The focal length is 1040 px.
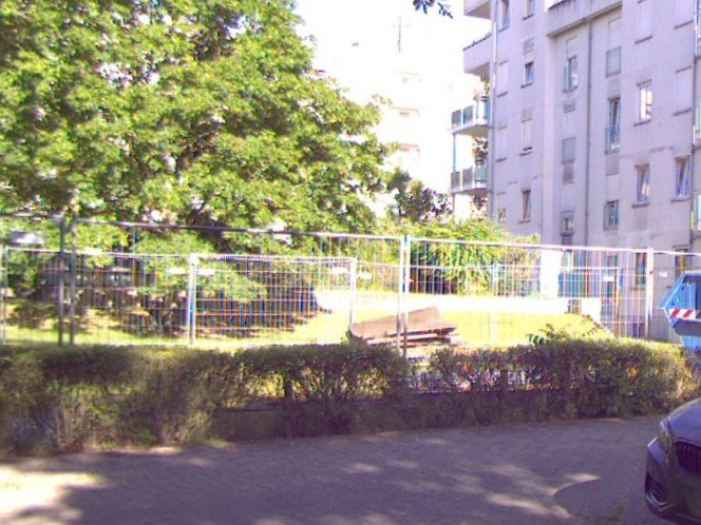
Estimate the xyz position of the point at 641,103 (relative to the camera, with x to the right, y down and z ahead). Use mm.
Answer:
(10046, -5289, 34956)

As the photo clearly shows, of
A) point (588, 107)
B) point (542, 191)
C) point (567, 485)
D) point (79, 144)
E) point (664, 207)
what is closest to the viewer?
point (567, 485)

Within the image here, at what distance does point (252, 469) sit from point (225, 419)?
2034mm

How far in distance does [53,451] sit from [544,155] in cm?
3478

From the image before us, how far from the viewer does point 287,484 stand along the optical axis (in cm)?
774

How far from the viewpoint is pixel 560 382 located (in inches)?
456

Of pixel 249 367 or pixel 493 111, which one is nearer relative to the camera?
pixel 249 367

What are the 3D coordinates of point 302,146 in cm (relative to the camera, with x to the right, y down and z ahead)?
(-114, -291, 2789)

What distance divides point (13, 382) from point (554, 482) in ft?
15.4

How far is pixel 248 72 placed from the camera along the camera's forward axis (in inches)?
998

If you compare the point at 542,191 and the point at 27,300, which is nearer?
the point at 27,300

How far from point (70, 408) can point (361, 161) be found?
16943mm

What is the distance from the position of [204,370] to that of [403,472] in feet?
8.87

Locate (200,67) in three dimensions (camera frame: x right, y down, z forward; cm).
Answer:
(-336, -434, 2546)

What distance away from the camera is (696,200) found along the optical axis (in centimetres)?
3081

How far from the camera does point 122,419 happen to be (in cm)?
982

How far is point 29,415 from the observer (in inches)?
373

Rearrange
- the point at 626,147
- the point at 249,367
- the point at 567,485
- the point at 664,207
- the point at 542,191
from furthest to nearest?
1. the point at 542,191
2. the point at 626,147
3. the point at 664,207
4. the point at 249,367
5. the point at 567,485

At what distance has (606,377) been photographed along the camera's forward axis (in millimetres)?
11697

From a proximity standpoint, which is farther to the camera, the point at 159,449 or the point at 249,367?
the point at 249,367

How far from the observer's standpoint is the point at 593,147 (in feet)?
126

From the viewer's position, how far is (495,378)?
11300mm

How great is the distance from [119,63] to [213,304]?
7.57m
